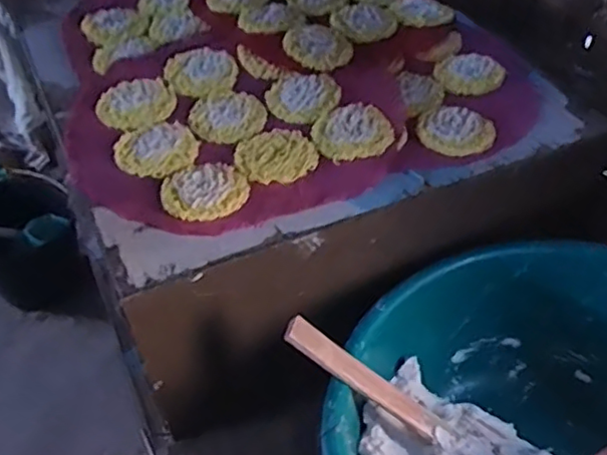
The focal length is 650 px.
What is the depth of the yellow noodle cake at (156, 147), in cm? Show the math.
Edges: (116, 164), (199, 142)
Real span ≈ 8.4 cm
Span in the image = √((199 - 116)² + (164 - 142)²) = 86 px
Distance from the camera = focal length · real span / span in the image = 650 · 8.4 / 86 = 63.5 cm
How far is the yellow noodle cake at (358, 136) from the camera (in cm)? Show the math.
Edges: (310, 132), (395, 132)
Real span ≈ 8.5 cm
Span in the image = 395 - 310 = 85 px
Distance from the camera = focal length · real span / span in the image = 650 · 8.5 / 85 = 65.0 cm
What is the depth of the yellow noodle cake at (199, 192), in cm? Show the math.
Edges: (160, 200), (250, 185)
Real span ≈ 8.4 cm
Span in the image = √((250 - 160)² + (200 - 185)²) = 91 px
Distance from the camera = focal length · real span / span in the image = 650 · 8.4 / 91 = 60.0 cm
